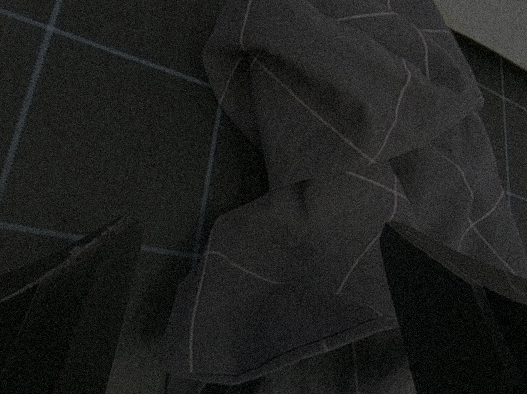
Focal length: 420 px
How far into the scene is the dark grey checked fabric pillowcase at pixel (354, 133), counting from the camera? 22.0 centimetres
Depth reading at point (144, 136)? 23.8 centimetres
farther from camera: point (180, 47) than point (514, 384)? yes
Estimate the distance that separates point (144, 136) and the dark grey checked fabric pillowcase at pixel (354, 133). 11.8 centimetres
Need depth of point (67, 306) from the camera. 9.8 centimetres
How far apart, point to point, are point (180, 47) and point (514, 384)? 24.4 centimetres
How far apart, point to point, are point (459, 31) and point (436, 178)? 19.6 centimetres
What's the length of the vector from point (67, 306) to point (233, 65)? 18.7 centimetres
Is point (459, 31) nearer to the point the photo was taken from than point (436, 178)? no
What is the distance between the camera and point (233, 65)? 25.1 centimetres
